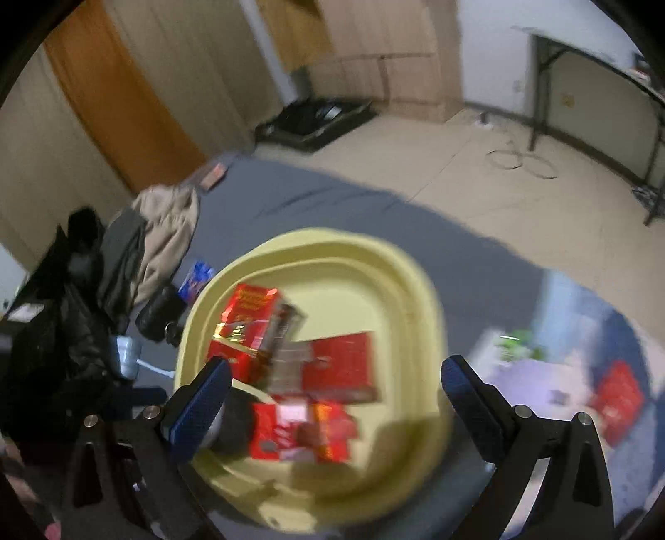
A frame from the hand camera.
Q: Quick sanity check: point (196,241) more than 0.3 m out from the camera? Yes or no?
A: Yes.
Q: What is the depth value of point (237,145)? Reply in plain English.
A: About 1.475 m.
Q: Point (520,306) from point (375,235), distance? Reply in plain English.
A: About 0.202 m.
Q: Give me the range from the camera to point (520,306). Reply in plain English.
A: Maybe 0.218 m.
